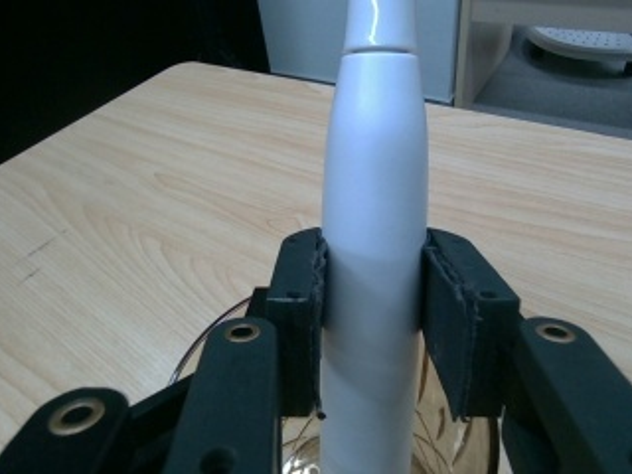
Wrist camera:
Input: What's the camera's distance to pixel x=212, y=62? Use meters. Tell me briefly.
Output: Measured from the camera, pixel x=212, y=62 is 1.347 m away.
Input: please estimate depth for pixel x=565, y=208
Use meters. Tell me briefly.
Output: From the lens, pixel x=565, y=208 is about 0.264 m away.
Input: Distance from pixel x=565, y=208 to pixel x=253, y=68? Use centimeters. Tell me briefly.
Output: Pixel x=565, y=208 lies at a distance from pixel x=253, y=68 of about 135.7 cm.
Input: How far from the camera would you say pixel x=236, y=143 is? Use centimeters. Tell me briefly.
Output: Looking through the camera, pixel x=236, y=143 is about 37.2 cm away.
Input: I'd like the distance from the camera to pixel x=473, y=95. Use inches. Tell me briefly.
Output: Pixel x=473, y=95 lies at roughly 56.3 in from the camera.
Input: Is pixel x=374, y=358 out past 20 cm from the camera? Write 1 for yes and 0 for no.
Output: 0
